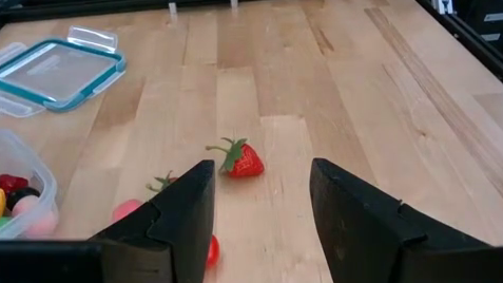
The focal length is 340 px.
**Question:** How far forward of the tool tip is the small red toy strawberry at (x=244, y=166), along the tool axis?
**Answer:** 7 in

